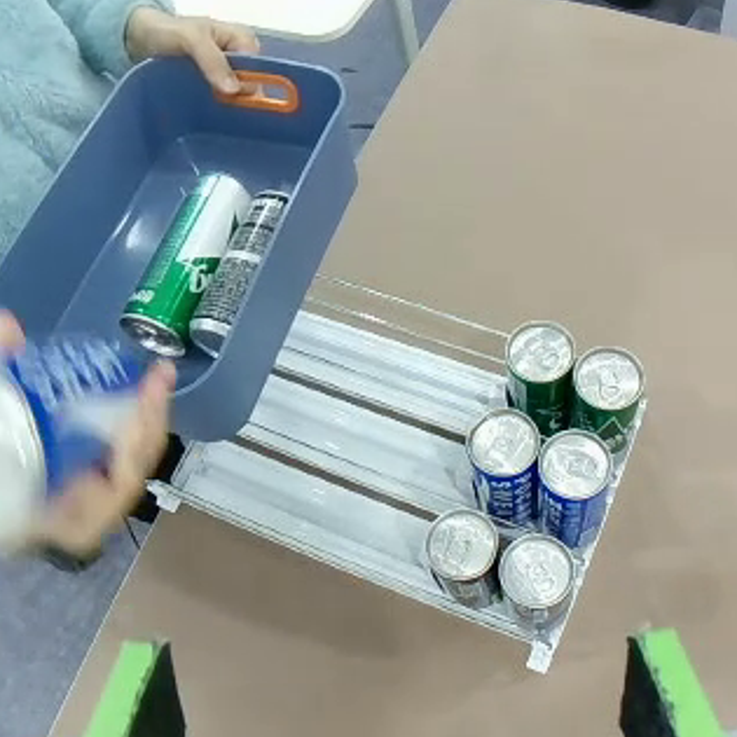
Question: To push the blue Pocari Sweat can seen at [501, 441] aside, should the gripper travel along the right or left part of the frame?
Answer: right

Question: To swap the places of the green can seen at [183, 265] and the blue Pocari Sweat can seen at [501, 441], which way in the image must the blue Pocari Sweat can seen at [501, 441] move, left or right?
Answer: left

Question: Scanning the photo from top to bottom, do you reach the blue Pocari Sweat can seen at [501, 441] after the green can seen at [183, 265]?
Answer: yes

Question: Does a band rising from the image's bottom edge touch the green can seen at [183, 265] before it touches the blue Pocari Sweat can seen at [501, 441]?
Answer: no

